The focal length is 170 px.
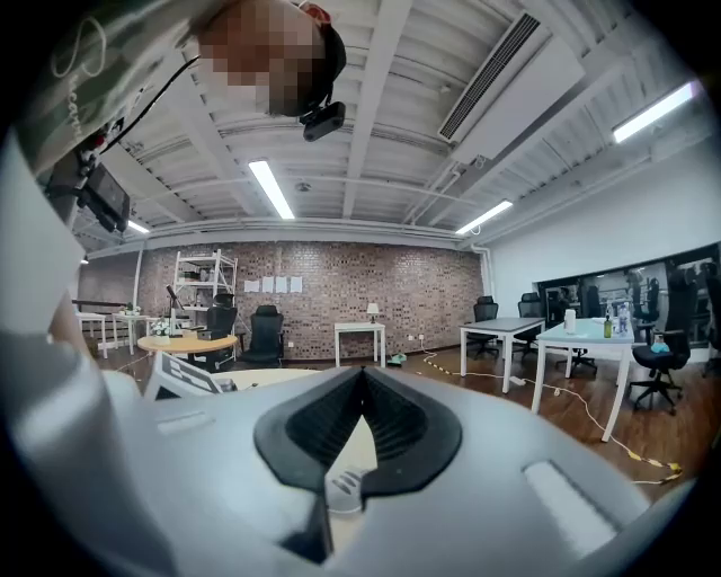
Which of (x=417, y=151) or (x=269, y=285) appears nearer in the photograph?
(x=417, y=151)

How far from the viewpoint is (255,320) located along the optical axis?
2.298 metres

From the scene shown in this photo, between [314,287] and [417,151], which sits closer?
[417,151]

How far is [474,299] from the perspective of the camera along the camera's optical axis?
3835 millimetres

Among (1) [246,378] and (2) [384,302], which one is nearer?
(1) [246,378]

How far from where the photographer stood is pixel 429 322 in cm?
351.4

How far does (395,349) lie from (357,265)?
188.8 cm

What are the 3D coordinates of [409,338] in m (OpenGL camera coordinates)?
(0.937, -1.140, -3.379)

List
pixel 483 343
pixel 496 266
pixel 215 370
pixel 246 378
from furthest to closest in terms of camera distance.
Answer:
pixel 496 266
pixel 483 343
pixel 215 370
pixel 246 378

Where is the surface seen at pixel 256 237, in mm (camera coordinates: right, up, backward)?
(-2152, 932, -2971)

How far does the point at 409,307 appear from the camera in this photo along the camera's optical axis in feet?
11.361

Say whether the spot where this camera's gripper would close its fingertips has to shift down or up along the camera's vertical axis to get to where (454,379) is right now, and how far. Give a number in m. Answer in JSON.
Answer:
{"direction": "down", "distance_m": 1.297}

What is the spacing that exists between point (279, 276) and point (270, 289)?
0.292m

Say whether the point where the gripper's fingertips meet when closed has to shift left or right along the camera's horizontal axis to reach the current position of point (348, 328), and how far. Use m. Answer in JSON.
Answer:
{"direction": "left", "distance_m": 0.243}

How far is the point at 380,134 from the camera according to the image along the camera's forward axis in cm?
156.0

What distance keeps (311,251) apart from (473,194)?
3248 mm

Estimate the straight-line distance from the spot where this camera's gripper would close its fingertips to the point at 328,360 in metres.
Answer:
3.296

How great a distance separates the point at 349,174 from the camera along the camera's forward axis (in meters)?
1.875

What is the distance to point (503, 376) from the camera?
5.926 ft

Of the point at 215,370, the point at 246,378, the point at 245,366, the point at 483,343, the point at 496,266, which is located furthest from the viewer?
the point at 496,266

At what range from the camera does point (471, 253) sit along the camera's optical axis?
3.996 metres

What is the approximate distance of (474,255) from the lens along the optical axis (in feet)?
13.156

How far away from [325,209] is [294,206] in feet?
1.942

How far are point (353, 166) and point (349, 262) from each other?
1855mm

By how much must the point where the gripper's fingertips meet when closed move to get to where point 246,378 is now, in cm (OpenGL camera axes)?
(-57.2, -40.7, -56.0)

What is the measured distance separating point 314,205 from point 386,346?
3.097 meters

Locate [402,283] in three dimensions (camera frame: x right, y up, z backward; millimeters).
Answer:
(800, 14, -3497)
